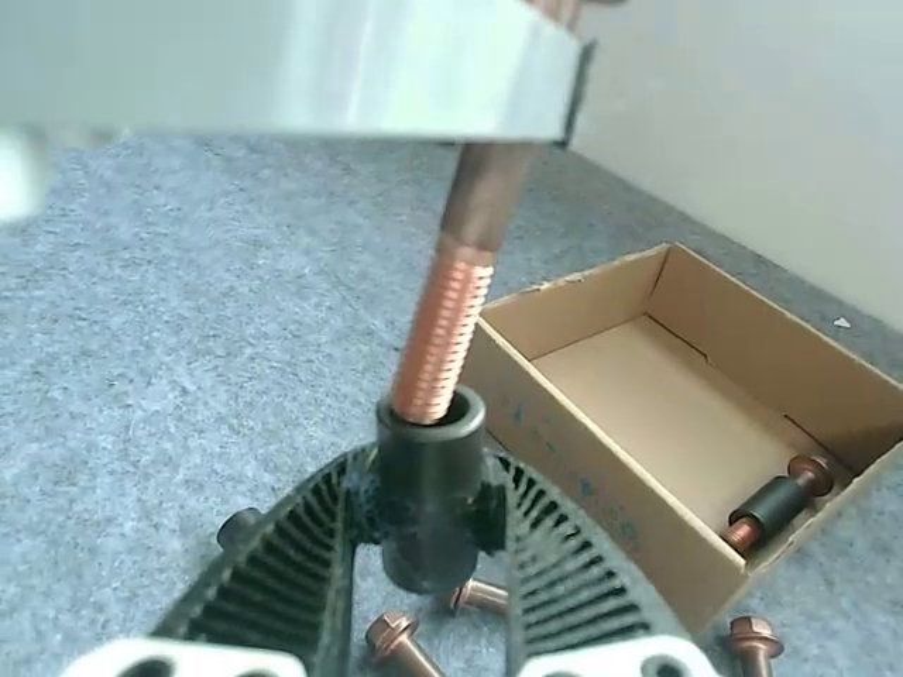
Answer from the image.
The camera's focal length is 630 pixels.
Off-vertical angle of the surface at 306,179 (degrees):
90 deg
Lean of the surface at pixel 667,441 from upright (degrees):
90 deg
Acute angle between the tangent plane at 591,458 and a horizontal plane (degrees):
90 deg
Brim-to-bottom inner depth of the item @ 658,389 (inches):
2.0 inches
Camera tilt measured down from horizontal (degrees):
39 deg
